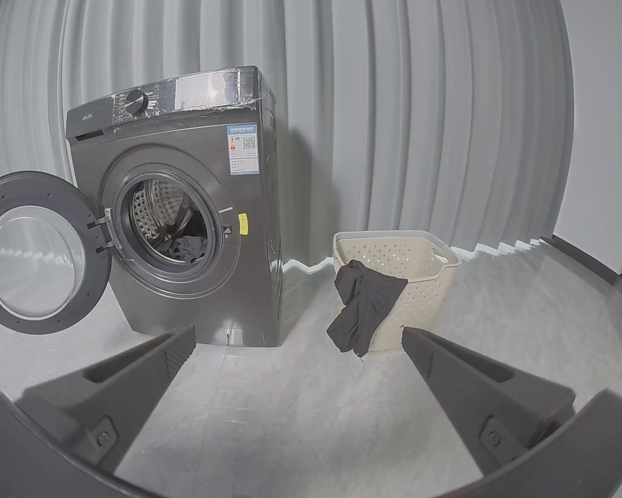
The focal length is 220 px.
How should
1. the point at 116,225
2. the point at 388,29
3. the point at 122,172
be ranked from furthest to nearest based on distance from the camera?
1. the point at 388,29
2. the point at 116,225
3. the point at 122,172

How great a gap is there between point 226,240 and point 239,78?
390 millimetres

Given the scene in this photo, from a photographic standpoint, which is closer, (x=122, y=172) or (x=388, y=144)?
(x=122, y=172)

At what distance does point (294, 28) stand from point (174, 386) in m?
1.493

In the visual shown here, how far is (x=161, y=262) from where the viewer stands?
641mm

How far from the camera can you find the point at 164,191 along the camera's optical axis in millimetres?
756

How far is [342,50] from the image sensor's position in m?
0.767

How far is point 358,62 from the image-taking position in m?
0.772

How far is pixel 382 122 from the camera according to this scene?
3.055ft

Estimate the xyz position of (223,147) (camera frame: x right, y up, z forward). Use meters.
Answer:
(-0.193, 0.224, 0.436)

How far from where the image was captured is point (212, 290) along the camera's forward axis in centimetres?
62.5

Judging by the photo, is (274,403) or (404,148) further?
(404,148)

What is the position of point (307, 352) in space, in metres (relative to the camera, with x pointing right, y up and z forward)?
(-0.009, -0.369, 0.769)

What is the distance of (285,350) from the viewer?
0.774m

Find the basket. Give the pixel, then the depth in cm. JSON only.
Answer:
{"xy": [418, 265], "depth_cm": 85.0}

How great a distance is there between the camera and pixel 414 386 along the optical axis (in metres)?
0.630

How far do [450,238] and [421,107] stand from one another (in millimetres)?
777

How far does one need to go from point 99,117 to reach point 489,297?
1.672 m
